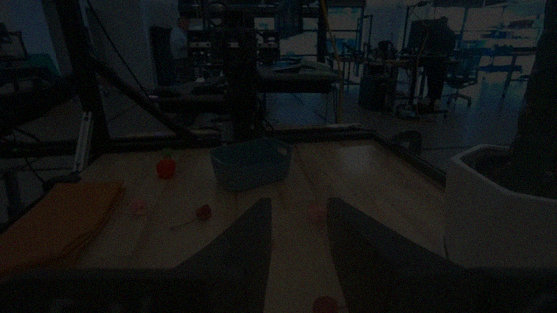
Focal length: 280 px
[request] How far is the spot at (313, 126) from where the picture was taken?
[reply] 93.6 centimetres
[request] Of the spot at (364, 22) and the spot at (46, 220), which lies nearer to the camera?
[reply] the spot at (46, 220)
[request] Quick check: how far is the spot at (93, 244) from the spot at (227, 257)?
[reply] 41.0 centimetres
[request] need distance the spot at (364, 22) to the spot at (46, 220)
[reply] 514.8 centimetres
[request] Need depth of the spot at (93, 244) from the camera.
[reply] 38.1 centimetres
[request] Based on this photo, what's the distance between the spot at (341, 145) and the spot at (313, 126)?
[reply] 19.7 centimetres
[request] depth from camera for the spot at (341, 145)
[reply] 76.0 centimetres
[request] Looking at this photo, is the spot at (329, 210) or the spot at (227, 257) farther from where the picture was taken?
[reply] the spot at (329, 210)
